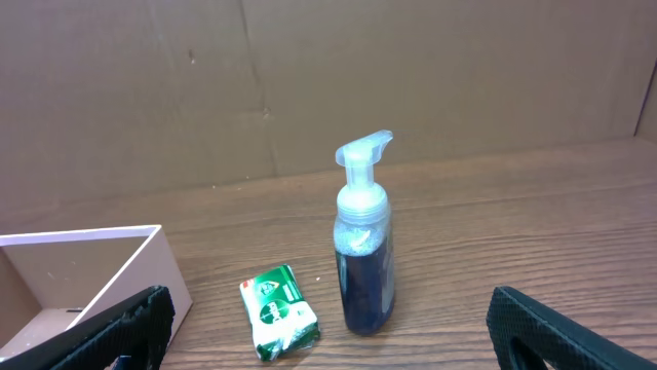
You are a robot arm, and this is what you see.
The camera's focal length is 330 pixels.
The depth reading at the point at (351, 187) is 268 millimeters.
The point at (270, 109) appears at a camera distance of 584 millimeters.
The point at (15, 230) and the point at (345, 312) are 624 millimeters apart.
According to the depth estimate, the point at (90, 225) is 559 millimeters from the camera.
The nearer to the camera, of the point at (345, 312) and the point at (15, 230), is the point at (345, 312).
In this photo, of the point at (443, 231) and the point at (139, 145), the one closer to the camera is the point at (443, 231).
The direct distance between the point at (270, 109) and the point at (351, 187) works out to 362 millimeters.
